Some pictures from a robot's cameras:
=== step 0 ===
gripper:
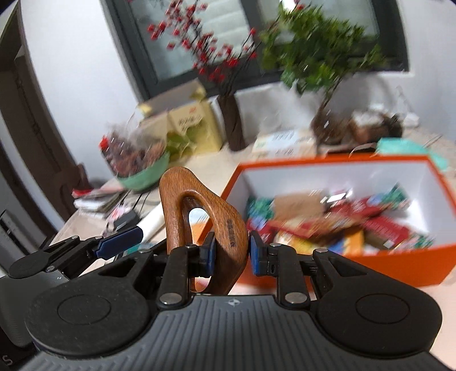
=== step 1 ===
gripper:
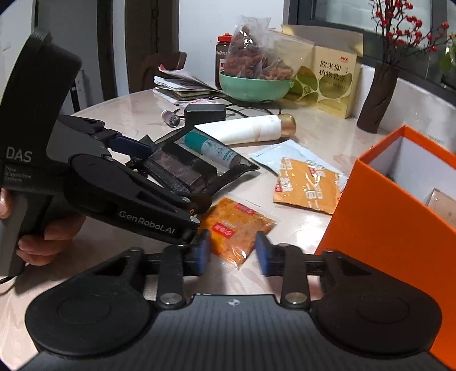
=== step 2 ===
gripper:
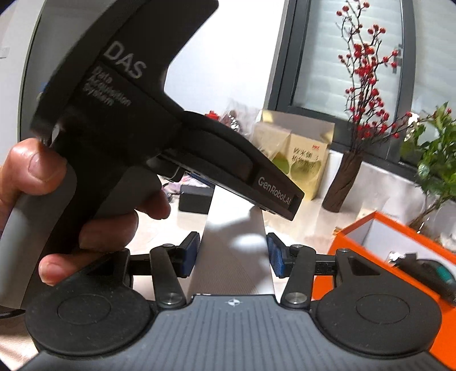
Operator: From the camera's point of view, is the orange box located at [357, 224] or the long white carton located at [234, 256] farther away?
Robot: the orange box
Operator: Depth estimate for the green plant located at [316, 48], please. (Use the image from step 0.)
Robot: 13.2 inches
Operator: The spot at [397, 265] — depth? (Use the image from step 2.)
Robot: 7.8 inches
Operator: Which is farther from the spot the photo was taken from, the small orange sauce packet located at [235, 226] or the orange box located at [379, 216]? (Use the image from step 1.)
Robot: the small orange sauce packet
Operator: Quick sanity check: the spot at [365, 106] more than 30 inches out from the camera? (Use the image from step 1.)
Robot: no
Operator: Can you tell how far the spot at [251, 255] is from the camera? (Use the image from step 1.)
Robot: 6.4 inches
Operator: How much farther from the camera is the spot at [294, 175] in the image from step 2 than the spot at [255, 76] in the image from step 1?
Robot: 7.3 inches
